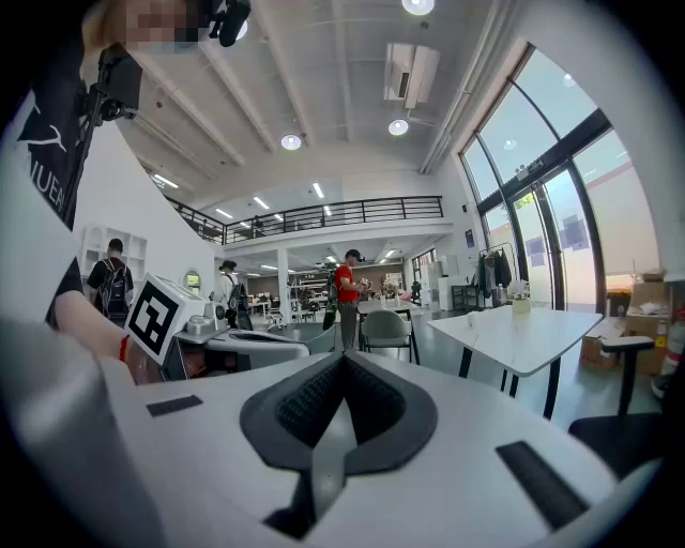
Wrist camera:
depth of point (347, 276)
I'd say 2069 millimetres.
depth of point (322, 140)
I'd say 4830 millimetres.
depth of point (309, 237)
I'd say 4740 millimetres.
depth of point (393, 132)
I'd say 3453 millimetres.
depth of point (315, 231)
I'd say 4655 millimetres.
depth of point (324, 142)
I'd say 4916 millimetres.
